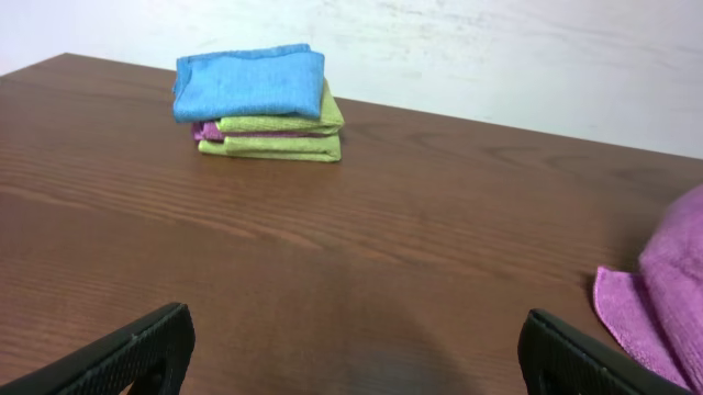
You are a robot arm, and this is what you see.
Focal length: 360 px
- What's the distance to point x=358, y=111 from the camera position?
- 23 in
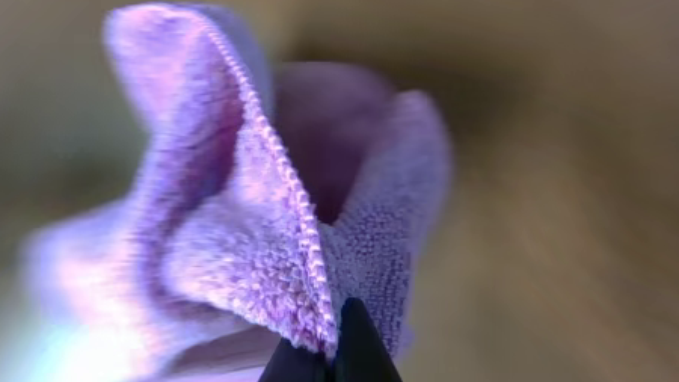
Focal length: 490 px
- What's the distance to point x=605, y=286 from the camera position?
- 11 in
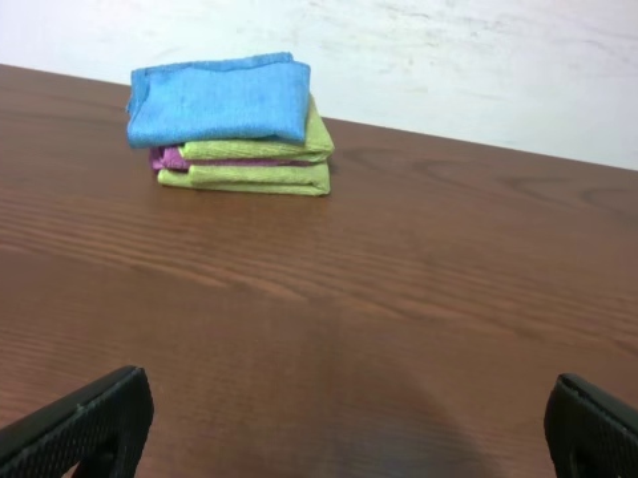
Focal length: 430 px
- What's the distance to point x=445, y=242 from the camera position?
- 16 in
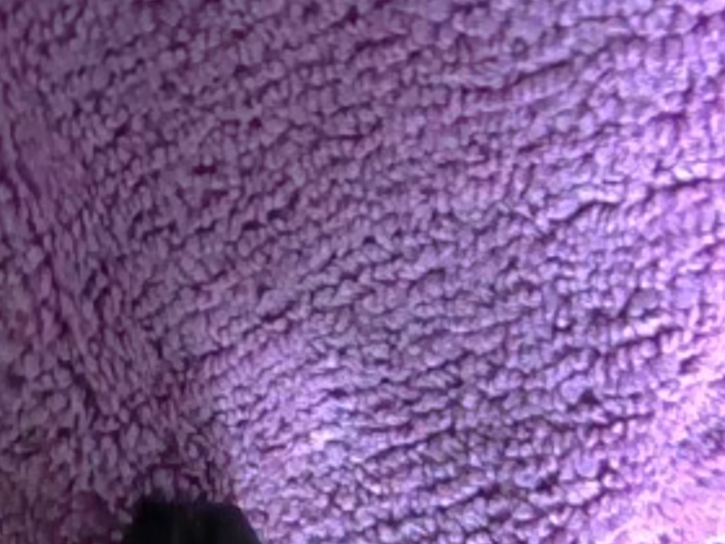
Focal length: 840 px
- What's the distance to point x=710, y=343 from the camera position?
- 5 in
